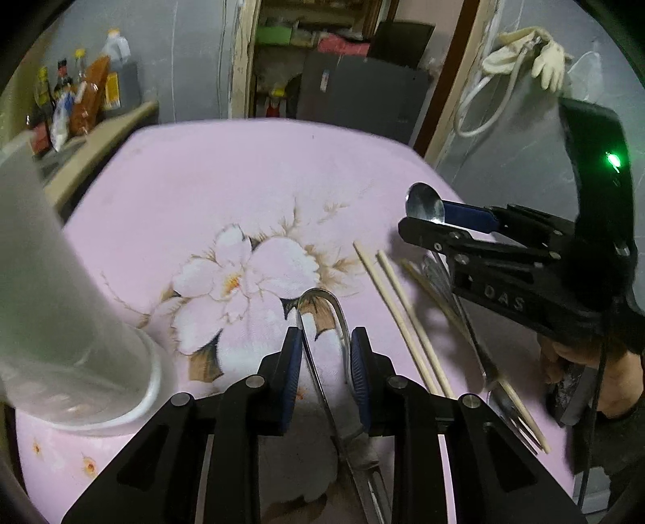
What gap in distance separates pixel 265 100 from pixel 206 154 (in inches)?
62.20

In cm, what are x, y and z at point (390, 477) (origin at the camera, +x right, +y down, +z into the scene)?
(3.6, 10.9, 9.4)

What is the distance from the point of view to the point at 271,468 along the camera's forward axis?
0.288ft

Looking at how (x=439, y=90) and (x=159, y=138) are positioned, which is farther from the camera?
(x=439, y=90)

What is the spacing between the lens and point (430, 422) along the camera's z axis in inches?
2.18

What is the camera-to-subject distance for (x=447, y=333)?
15.5 cm

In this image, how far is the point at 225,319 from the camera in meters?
0.13

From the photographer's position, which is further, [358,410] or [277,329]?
[277,329]

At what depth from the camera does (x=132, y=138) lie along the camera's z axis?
0.25m

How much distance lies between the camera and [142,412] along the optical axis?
0.08m

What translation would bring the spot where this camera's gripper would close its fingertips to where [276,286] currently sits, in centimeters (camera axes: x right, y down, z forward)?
(-2.9, -2.5, 2.2)

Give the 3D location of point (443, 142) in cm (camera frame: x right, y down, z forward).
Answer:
(44.2, -47.8, 75.0)

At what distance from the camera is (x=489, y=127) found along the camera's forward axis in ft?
2.07

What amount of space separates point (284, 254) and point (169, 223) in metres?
0.10

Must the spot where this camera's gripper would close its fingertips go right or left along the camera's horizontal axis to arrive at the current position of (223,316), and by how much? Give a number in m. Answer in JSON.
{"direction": "left", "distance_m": 0.058}

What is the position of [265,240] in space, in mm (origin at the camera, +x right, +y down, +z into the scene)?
(-42, -23, 174)

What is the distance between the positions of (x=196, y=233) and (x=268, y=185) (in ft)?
0.27

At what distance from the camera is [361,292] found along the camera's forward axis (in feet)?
0.54

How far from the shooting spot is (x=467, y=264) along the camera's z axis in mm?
101

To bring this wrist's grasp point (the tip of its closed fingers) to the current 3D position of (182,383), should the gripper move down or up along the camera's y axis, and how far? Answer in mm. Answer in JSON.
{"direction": "down", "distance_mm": 25}

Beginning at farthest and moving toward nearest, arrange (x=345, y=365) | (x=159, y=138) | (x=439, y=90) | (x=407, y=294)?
(x=439, y=90) > (x=159, y=138) > (x=407, y=294) > (x=345, y=365)

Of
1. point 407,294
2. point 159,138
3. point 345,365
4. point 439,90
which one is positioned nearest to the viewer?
point 345,365

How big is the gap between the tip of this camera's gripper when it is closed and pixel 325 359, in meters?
0.01

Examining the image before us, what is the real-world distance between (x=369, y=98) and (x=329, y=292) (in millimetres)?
1101

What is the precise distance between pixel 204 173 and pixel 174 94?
0.51 metres

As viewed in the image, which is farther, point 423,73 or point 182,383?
point 423,73

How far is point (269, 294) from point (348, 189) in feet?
0.47
